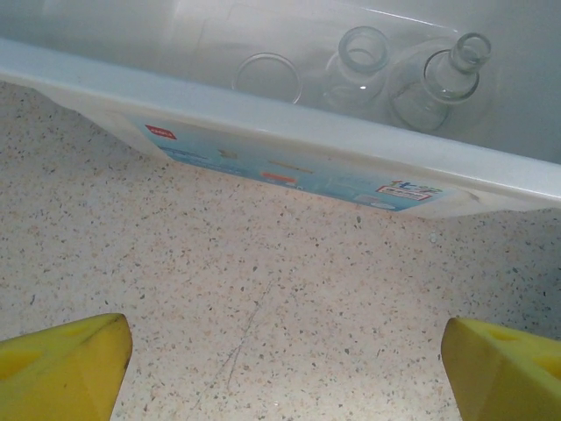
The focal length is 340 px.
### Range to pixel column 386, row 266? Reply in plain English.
11.0 in from the camera.

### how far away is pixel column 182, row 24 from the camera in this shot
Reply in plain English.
Depth: 12.3 in.

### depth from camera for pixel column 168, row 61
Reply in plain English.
The camera is 12.0 in from pixel column 168, row 61.

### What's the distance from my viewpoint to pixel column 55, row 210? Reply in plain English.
It's 11.0 in away.

